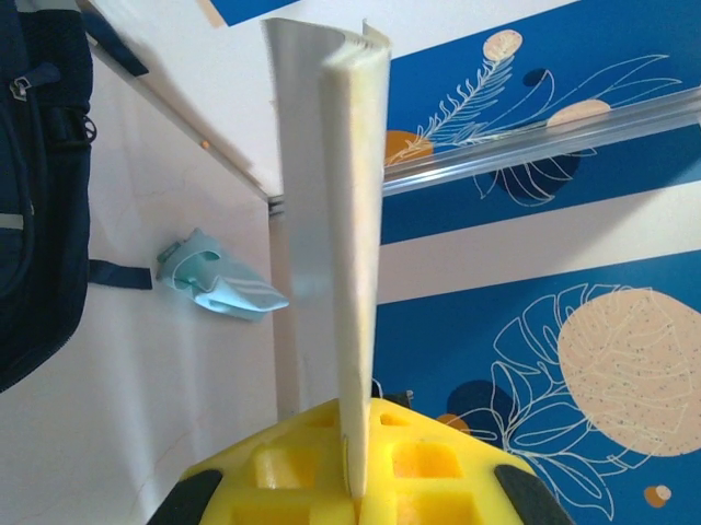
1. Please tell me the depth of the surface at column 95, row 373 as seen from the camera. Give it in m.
It's roughly 0.380 m from the lens.
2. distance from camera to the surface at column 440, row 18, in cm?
Roughly 50.9 cm.
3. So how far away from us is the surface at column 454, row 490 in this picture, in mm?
Roughly 59 mm from the viewpoint.
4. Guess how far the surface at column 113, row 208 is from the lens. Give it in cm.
Close to 43.6 cm.
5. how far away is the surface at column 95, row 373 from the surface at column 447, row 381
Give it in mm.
Close to 511 mm.
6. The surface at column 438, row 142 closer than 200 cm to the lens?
yes
